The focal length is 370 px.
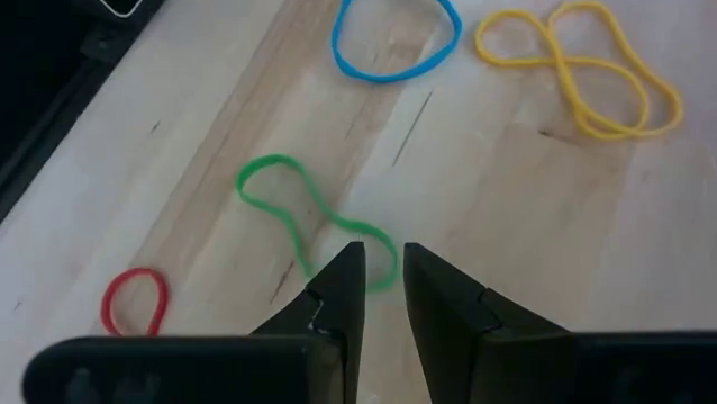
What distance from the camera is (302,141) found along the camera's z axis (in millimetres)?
154

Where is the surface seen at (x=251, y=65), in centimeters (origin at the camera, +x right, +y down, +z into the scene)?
(-5.0, -6.4, 17.0)

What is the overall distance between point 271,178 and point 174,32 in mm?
102

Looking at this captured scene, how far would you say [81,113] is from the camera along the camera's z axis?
176 millimetres

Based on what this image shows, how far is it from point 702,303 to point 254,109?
178mm

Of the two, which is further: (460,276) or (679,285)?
(679,285)

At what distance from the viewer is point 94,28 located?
186 mm

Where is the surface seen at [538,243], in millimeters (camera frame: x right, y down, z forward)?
(63, 15, 128)

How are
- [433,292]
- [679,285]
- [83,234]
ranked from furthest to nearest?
[83,234] → [679,285] → [433,292]

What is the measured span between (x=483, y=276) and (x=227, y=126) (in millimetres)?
123

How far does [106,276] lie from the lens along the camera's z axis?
0.148 metres

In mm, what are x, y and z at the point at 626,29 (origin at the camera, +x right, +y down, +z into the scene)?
(110, -70, 148)

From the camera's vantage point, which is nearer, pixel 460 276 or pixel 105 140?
pixel 460 276

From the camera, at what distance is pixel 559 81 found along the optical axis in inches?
5.71

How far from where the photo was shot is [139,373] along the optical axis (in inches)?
1.33

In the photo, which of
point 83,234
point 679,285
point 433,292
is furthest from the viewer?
point 83,234

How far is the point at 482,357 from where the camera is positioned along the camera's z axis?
60 mm

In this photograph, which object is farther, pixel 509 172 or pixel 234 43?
pixel 234 43

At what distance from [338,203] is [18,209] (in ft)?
0.490

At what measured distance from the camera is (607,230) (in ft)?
0.413

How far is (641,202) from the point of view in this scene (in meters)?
0.127

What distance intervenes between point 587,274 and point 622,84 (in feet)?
0.251
